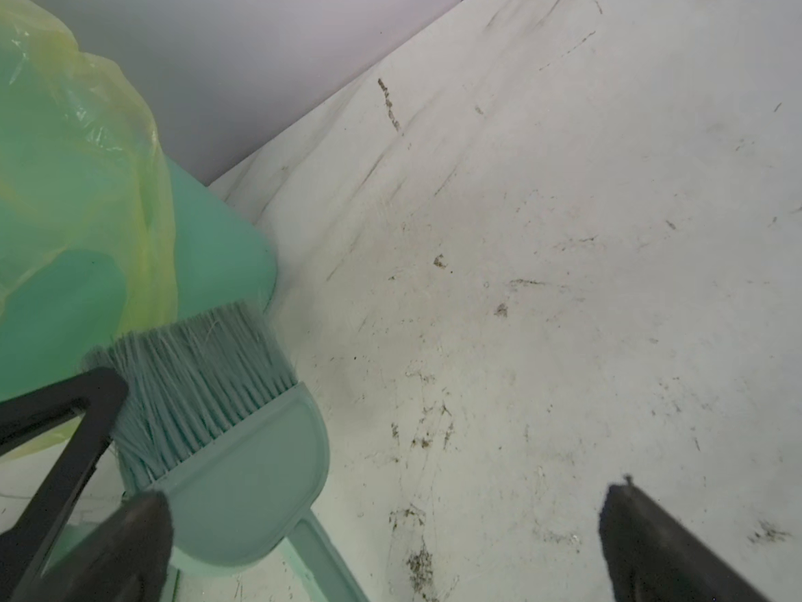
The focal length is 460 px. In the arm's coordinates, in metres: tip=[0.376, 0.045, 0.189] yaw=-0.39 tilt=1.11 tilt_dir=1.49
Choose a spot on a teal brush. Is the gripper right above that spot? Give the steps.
Teal brush: pixel (250, 491)
Where the gripper would land: (566, 533)
Error right in the picture ≈ -0.109 m
Error up in the picture ≈ 0.015 m
Picture right, in the arm's axes = (cos(yaw), sin(yaw)) = (cos(-0.39), sin(-0.39)) = (0.925, -0.380)
Picture up, in the arm's axes = (-sin(yaw), cos(yaw)) = (0.380, 0.925)
Move = error right × picture right + error up × picture up = -0.109 × (0.925, -0.380) + 0.015 × (0.380, 0.925) = (-0.095, 0.055) m
New position = tip + move = (0.376, 0.045) + (-0.095, 0.055) = (0.281, 0.100) m
Distance to move = √((-0.095)² + 0.055²) = 0.110 m
Lined up (within 0.02 m)? 0.110 ≥ 0.02, so no
